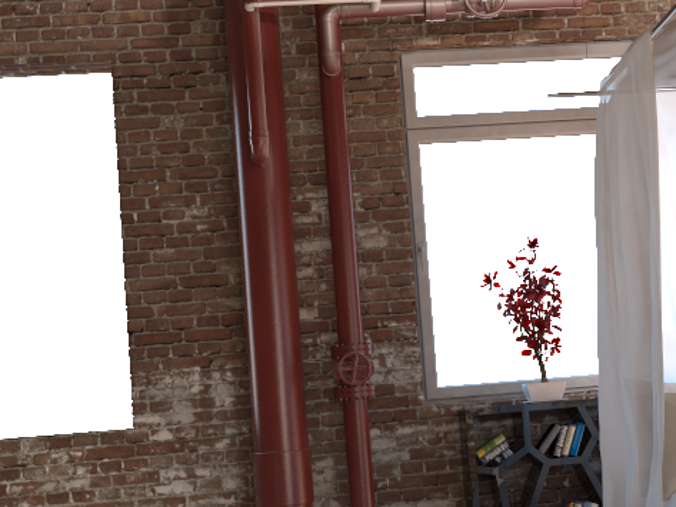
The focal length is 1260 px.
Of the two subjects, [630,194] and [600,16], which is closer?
[630,194]

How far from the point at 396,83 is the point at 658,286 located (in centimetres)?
251

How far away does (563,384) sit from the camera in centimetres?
596

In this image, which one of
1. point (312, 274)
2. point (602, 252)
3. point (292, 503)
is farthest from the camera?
point (312, 274)

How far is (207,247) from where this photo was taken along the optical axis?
6.28 metres

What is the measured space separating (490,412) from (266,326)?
1131mm

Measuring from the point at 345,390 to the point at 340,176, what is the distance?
103 cm

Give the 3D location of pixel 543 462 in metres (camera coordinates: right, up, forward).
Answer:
(0.98, -0.99, 5.88)

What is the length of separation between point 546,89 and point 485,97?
325 millimetres

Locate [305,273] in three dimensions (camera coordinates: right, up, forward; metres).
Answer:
(-0.16, -0.10, 6.27)

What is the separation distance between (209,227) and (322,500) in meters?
1.45

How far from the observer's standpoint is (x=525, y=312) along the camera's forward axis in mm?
5950

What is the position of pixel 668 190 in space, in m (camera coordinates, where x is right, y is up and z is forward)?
(1.35, 0.26, 5.07)

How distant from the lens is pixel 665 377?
495 cm

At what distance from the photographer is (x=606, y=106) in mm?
4861

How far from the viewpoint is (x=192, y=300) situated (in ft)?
20.5

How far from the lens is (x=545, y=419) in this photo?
6199 mm

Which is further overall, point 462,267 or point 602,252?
point 462,267

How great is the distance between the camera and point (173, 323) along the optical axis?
6225 mm

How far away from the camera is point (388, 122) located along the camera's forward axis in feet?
20.9

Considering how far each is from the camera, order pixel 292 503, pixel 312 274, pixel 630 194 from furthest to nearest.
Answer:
pixel 312 274
pixel 292 503
pixel 630 194

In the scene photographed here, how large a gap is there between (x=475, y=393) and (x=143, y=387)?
163 centimetres
